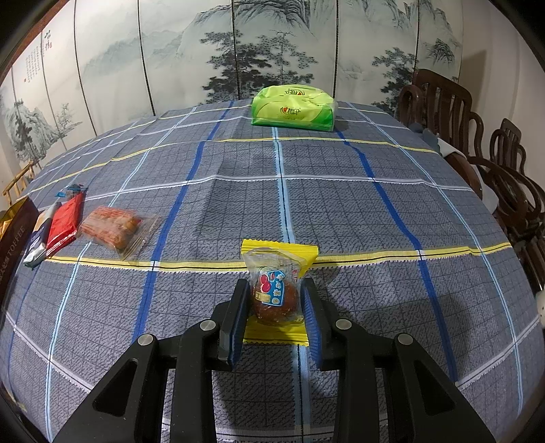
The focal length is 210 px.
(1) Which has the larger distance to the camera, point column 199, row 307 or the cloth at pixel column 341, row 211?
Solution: The cloth at pixel column 341, row 211
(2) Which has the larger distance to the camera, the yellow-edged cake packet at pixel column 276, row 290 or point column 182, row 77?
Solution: Point column 182, row 77
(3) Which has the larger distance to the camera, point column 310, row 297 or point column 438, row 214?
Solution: Point column 438, row 214
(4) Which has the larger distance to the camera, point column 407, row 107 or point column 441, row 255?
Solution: Point column 407, row 107
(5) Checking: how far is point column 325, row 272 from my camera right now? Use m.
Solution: 0.137 m
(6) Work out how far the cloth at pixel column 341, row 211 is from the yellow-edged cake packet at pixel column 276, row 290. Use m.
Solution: 0.105 m
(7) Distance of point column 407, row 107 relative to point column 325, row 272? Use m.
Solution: 1.237 m
